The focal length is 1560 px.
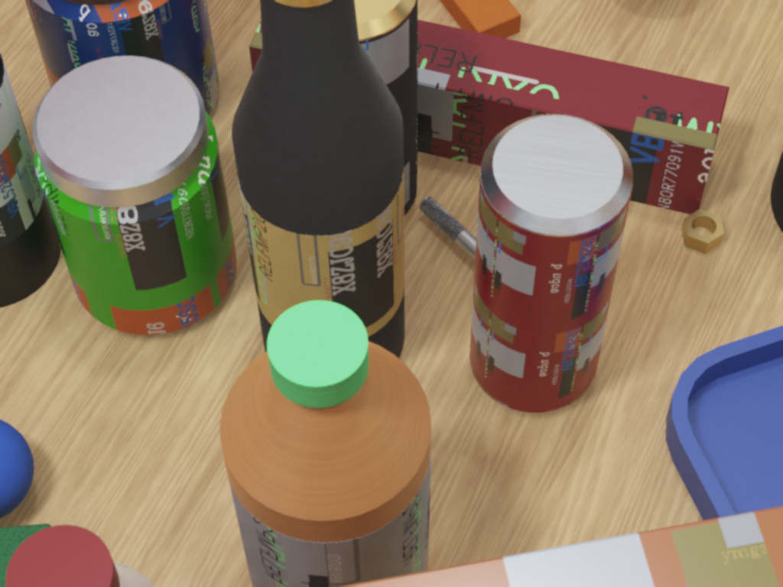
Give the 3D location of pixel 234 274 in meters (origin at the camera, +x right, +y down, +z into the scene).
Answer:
(-0.067, -0.008, 0.671)

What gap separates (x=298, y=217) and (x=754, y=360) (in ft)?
0.705

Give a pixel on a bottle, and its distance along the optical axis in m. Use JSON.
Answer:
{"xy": [328, 455], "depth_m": 0.479}

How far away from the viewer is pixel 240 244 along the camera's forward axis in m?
0.688

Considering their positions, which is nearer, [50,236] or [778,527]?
[778,527]

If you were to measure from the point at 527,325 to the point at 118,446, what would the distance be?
0.581 ft

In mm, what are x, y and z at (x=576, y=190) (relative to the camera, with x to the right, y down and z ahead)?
(63, -35, 535)

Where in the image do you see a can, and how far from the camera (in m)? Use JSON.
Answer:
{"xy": [546, 259], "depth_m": 0.543}

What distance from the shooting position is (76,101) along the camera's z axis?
1.957ft

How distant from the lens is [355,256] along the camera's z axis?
56.5 cm

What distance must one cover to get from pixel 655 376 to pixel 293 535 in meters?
0.209

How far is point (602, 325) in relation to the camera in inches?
23.71

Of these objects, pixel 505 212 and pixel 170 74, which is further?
pixel 170 74

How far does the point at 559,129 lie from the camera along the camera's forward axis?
1.804 feet

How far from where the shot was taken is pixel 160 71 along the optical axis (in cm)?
60.4

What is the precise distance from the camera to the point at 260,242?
1.871ft

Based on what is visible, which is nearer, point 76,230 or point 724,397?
point 76,230

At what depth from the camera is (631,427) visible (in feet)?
2.088

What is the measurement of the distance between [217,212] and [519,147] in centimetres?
13.9
